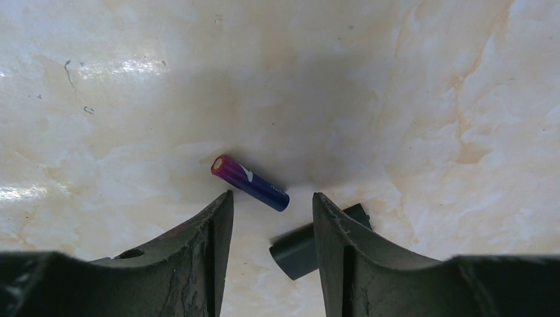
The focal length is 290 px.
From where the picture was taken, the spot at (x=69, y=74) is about 0.102 meters away.
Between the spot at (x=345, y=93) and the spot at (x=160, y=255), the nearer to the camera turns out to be the spot at (x=160, y=255).
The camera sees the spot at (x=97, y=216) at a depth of 0.145 meters.
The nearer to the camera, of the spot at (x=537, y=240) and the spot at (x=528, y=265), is the spot at (x=528, y=265).
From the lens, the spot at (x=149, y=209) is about 0.147 meters away.
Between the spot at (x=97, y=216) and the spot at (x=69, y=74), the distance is 0.076 meters.
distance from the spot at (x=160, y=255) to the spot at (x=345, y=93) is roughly 0.094 meters
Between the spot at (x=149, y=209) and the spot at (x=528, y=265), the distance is 0.150 meters.
